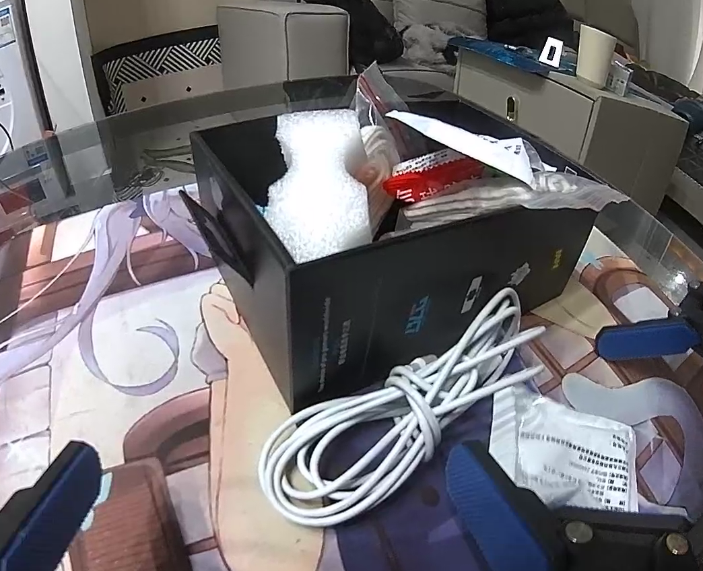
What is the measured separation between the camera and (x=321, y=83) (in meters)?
0.552

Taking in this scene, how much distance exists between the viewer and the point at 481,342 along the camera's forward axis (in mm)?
148

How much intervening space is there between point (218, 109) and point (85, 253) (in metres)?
0.300

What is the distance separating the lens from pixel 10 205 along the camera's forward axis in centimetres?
27.4

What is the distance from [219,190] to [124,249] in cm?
11.3

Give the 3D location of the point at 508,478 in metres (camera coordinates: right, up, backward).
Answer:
(0.042, -0.047, -0.092)

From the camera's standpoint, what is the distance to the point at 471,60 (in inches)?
35.89

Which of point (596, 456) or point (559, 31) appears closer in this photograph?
point (596, 456)

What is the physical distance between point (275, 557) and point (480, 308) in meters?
0.130

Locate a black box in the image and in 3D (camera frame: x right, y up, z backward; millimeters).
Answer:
(413,294), at (22, -3, -143)

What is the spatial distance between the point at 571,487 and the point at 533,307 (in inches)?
4.15

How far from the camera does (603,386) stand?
18.1 centimetres

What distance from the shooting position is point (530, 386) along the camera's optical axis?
178mm

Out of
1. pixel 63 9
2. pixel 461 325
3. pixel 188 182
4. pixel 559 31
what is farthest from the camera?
pixel 559 31

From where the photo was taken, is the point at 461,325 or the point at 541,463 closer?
the point at 541,463

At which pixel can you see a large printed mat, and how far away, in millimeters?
[144,361], 167 millimeters

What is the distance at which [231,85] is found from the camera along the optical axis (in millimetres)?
1487

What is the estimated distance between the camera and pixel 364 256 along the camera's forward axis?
11.8 cm

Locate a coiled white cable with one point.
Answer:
[386, 435]

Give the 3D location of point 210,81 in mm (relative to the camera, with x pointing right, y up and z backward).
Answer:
(-566, 901, -1559)
